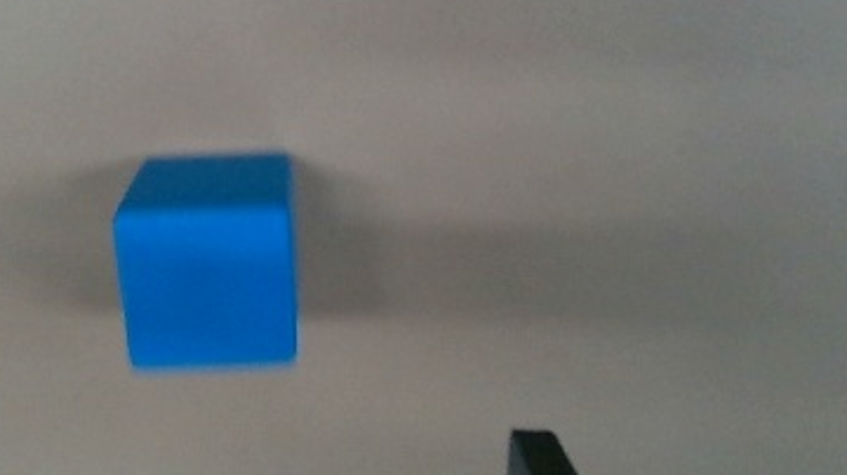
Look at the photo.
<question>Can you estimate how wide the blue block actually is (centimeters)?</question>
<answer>4.9 cm</answer>
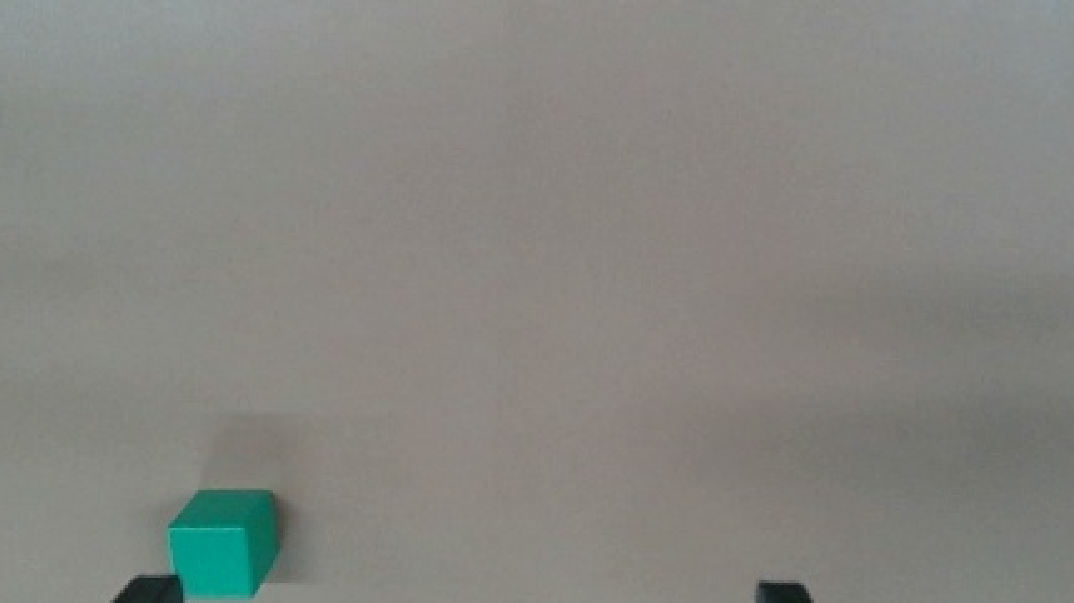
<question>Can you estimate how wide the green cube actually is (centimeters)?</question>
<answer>6.4 cm</answer>
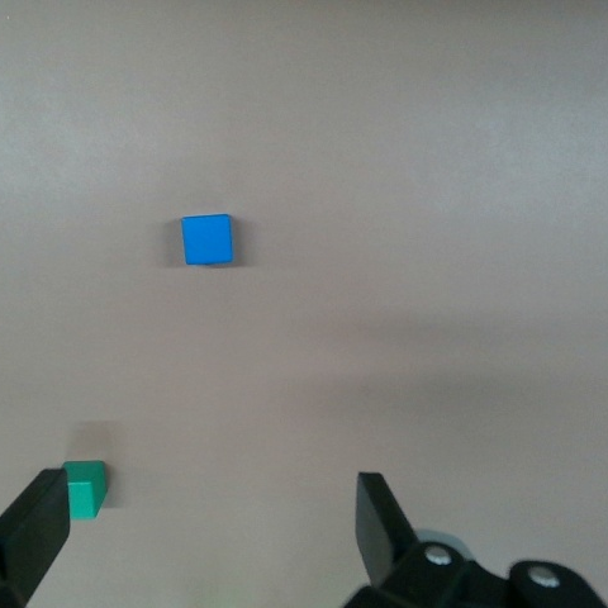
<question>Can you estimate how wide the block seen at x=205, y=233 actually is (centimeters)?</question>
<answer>4.9 cm</answer>
